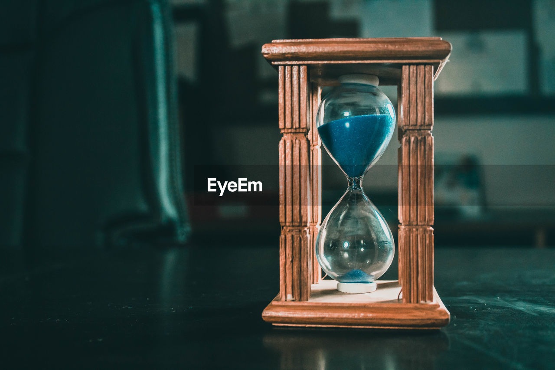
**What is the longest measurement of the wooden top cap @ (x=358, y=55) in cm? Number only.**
8.4

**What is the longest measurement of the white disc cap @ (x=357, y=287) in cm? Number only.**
1.9

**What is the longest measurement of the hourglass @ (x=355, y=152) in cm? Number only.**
13.3

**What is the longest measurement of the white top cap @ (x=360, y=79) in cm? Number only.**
2.0

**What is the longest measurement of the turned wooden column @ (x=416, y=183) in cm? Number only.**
10.8

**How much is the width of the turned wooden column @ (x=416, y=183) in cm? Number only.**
1.5

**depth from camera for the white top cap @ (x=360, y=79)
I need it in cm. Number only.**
35.4

